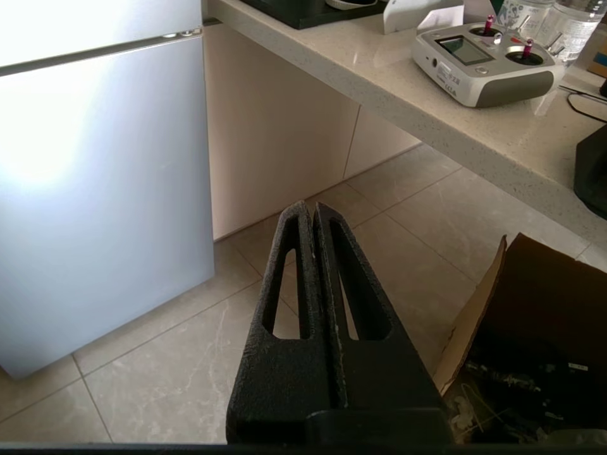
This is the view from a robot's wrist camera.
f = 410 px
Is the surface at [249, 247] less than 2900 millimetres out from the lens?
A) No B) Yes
B) Yes
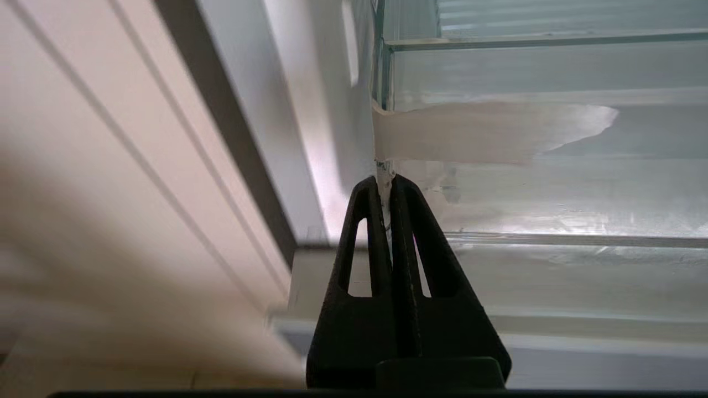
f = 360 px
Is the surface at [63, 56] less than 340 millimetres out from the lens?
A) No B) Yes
B) Yes
